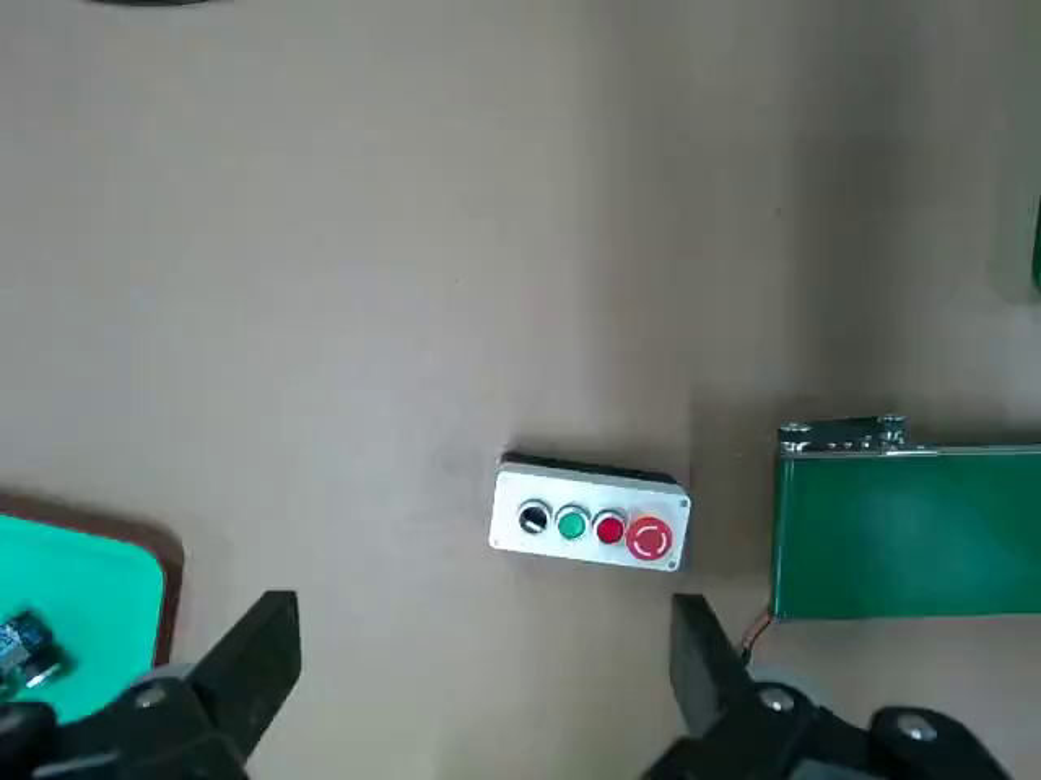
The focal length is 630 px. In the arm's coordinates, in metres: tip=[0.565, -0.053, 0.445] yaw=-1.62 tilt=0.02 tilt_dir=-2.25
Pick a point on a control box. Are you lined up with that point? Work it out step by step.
Control box: at (589, 520)
Spot straight below the gripper: (514, 386)
Error right in the picture ≈ 0.065 m
Error up in the picture ≈ -0.109 m
Picture right, in the arm's axes = (cos(yaw), sin(yaw)) = (cos(-1.62), sin(-1.62)) = (-0.049, -0.999)
Picture up, in the arm's axes = (-sin(yaw), cos(yaw)) = (0.999, -0.049)
Move = error right × picture right + error up × picture up = 0.065 × (-0.049, -0.999) + (-0.109) × (0.999, -0.049) = (-0.112, -0.060) m
Target = tip + move = (0.565, -0.053) + (-0.112, -0.060) = (0.453, -0.113) m
Distance to move = √((-0.112)² + (-0.060)²) = 0.127 m
Lined up (within 0.02 m)? 0.127 ≥ 0.02, so no
